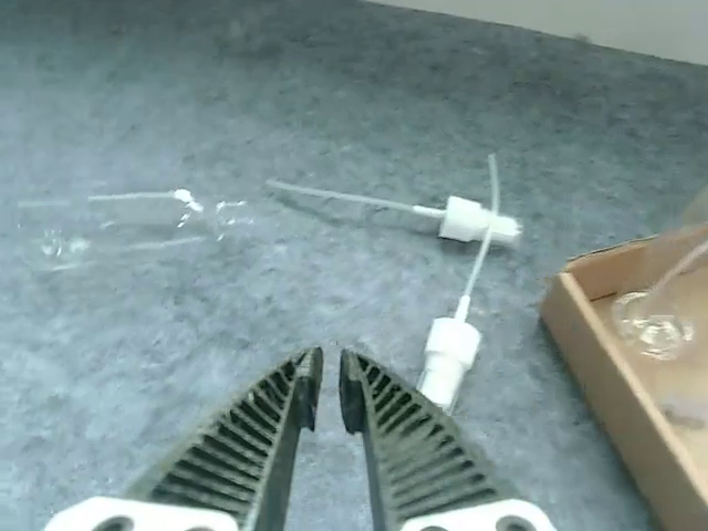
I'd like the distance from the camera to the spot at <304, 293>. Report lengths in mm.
The spot at <304, 293> sits about 262 millimetres away.
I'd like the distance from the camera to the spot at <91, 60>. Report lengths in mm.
The spot at <91, 60> sits about 377 millimetres away.
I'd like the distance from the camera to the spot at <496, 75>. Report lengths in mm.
The spot at <496, 75> sits about 358 millimetres away.
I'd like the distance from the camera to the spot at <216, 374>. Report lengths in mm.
The spot at <216, 374> sits about 238 millimetres away.
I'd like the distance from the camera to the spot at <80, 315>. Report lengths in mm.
The spot at <80, 315> sits about 257 millimetres away.
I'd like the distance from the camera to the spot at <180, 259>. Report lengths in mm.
The spot at <180, 259> sits about 275 millimetres away.
